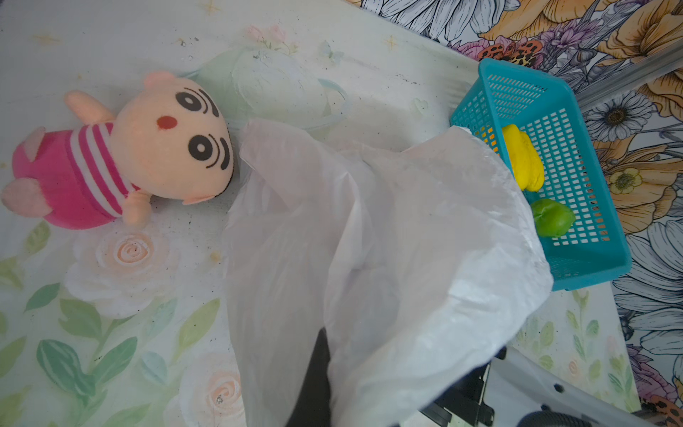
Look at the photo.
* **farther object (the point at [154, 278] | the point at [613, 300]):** point at [613, 300]
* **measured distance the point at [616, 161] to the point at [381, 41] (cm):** 68.9
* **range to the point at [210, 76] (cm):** 33.4
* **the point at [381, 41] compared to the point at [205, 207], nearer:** point at [205, 207]
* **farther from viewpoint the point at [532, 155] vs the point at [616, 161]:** point at [616, 161]
